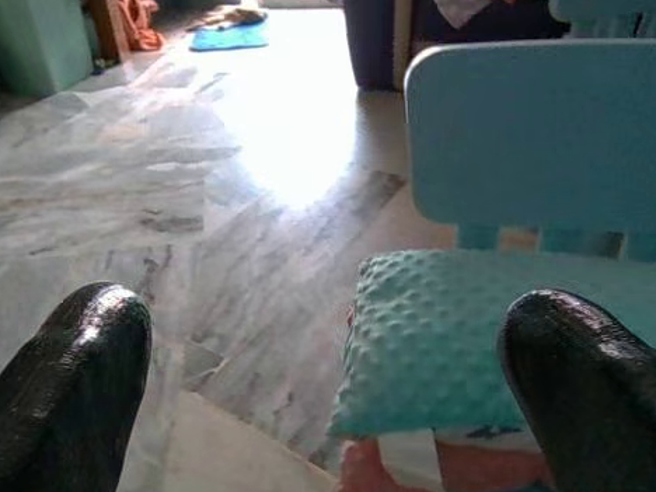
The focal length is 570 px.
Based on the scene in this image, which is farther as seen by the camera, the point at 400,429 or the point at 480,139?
the point at 480,139

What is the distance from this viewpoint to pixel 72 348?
0.245 feet

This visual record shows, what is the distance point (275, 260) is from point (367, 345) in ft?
2.883

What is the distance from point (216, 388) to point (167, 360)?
136 millimetres

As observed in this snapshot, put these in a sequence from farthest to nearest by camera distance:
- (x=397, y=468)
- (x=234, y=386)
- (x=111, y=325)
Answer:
(x=234, y=386) > (x=397, y=468) > (x=111, y=325)

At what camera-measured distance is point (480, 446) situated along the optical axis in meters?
0.542

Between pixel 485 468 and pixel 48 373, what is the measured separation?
0.555 meters

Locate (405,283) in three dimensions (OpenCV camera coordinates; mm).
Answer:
(81, 40, 603)

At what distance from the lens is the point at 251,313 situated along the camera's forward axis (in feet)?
4.143

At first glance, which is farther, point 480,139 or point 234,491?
point 234,491

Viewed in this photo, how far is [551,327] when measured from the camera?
0.092 metres

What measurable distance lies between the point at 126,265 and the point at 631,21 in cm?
128.1

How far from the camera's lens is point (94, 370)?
75 millimetres

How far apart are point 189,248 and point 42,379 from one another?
4.690 ft

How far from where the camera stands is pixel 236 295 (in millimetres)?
1312

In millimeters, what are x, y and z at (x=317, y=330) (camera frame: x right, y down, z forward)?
(-23, 181, 1219)

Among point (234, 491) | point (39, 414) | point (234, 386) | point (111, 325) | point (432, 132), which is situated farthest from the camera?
point (234, 386)

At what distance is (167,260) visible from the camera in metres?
1.426

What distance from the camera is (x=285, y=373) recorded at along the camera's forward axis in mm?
1124

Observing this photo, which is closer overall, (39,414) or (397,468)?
(39,414)

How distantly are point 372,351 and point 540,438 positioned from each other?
1.496 ft

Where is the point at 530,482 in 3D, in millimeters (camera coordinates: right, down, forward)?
(200, 235, 564)

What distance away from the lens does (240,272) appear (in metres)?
1.376
